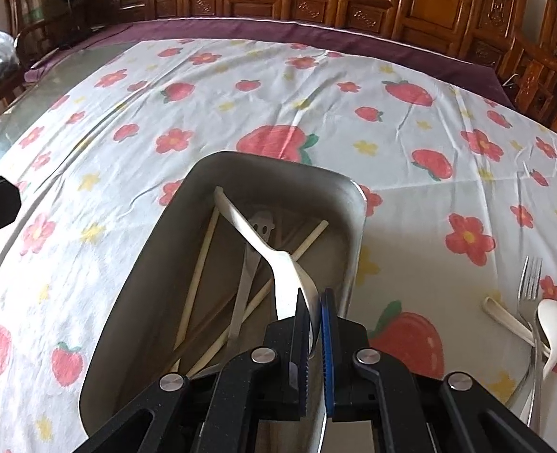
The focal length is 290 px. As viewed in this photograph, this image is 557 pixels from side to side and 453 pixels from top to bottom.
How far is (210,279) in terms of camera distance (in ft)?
0.681

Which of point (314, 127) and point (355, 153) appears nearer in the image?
point (355, 153)

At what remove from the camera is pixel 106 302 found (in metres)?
0.195

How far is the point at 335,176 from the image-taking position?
0.639 feet

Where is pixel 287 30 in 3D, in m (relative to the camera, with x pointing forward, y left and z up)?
(0.844, -0.009, 0.669)

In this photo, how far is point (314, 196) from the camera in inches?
8.43

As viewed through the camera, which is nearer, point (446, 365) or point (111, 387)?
point (111, 387)

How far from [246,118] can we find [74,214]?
218 millimetres

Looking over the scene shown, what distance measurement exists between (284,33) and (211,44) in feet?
1.520

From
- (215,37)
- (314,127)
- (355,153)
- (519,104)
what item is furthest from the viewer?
(215,37)

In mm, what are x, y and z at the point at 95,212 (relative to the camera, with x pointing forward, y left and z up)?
(246, 179, 13)

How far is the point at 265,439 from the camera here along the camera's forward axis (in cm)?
14.4

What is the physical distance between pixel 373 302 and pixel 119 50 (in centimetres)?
72.8

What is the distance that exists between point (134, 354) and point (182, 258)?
0.078m

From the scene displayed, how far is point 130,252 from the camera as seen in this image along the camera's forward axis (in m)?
0.221

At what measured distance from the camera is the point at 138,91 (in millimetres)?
381

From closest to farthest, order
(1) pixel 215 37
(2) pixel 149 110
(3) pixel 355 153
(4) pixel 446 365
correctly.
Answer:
(4) pixel 446 365 < (3) pixel 355 153 < (2) pixel 149 110 < (1) pixel 215 37

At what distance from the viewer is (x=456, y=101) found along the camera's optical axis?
38.1cm

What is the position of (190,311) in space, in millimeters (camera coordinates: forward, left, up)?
(190, 61, -58)

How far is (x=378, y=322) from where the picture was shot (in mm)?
188

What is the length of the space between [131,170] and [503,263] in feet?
1.245

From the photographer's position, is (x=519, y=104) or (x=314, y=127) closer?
(x=314, y=127)

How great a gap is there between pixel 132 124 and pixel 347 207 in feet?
0.963
